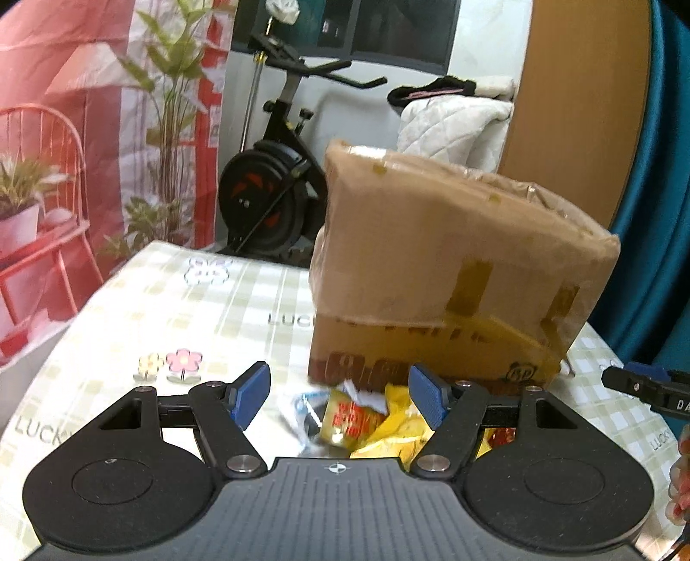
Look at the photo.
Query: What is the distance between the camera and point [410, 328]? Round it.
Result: roughly 0.27 m
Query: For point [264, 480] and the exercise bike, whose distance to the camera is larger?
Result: the exercise bike
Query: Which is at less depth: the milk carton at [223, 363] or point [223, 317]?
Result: I can't answer that: there isn't a milk carton in the photo.
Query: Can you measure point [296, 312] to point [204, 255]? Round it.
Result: roughly 0.20 m
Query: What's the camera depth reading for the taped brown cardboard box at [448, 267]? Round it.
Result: roughly 0.24 m
